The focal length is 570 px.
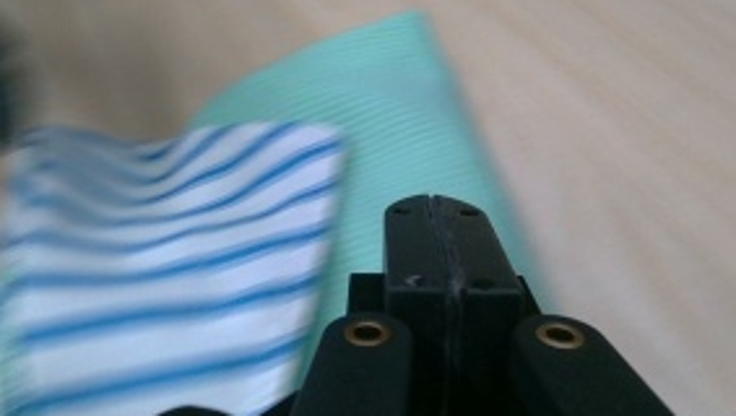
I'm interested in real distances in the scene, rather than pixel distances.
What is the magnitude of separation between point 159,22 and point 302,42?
2.62 inches

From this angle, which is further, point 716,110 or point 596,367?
point 716,110

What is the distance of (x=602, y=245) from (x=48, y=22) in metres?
0.24

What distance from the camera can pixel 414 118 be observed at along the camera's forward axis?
0.631ft

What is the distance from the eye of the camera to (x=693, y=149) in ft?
0.59

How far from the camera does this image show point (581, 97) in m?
0.19

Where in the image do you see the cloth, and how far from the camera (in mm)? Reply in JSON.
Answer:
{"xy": [396, 110], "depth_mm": 195}

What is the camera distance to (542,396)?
0.06m

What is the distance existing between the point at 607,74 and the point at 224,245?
0.14 m

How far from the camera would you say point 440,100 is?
19.7cm

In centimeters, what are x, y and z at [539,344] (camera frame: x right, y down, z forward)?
(2.0, 1.6, 6.7)

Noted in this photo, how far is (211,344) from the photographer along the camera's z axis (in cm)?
15.1

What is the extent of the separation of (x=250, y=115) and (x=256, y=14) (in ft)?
0.19

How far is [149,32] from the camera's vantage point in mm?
236

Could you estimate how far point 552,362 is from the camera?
6.4 cm

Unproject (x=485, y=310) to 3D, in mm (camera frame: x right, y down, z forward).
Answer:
(15, 13, 73)

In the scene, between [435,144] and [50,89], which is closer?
[435,144]

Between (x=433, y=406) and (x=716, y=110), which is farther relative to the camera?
(x=716, y=110)
